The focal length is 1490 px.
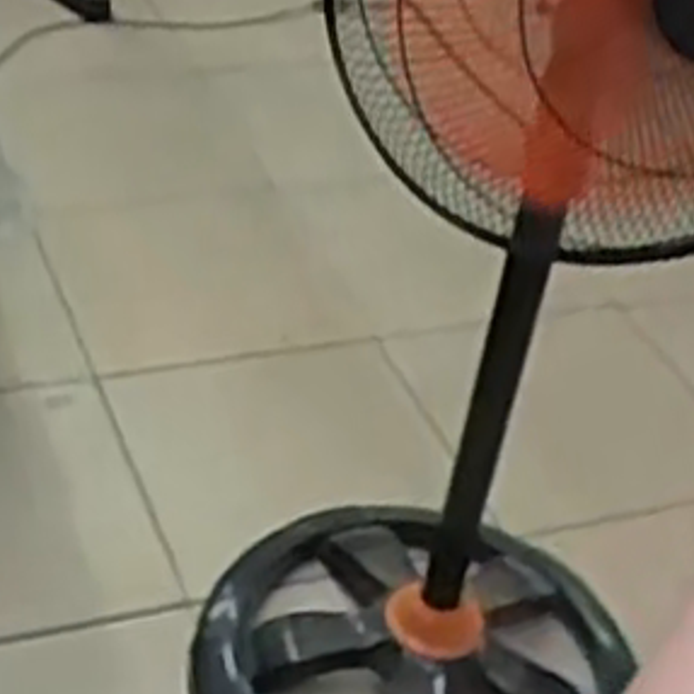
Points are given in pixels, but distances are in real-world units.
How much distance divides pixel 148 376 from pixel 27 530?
24.1cm

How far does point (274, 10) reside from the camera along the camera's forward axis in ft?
8.67

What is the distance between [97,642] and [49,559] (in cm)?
37.6

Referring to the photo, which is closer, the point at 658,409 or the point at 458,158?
the point at 458,158

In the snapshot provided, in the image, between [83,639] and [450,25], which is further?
[83,639]

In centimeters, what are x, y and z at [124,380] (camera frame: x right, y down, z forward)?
(-27.9, 4.2, 187.2)

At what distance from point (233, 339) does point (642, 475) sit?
54.3 cm

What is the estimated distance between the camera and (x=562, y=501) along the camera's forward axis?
1.74 meters

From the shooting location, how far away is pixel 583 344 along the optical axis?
74.08 inches

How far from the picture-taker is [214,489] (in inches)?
76.01

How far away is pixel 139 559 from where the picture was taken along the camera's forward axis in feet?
6.22

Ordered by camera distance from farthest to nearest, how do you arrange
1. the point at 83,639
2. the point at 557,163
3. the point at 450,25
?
the point at 83,639, the point at 557,163, the point at 450,25

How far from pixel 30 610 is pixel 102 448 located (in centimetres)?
21.4

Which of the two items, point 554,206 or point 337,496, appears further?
point 337,496

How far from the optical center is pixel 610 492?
1766mm

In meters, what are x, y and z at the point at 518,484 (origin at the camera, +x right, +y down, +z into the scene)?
(0.196, 0.157, 1.730)

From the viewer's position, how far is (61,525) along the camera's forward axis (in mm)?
1863

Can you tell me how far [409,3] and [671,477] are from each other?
1.00 m

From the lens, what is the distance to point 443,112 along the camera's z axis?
40.47 inches

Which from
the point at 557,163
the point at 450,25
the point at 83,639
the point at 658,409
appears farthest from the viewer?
the point at 658,409

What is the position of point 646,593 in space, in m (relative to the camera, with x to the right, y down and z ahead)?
(0.345, 0.283, 1.759)

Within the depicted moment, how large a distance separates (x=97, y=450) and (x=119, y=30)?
36.04 inches

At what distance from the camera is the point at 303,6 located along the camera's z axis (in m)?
2.70
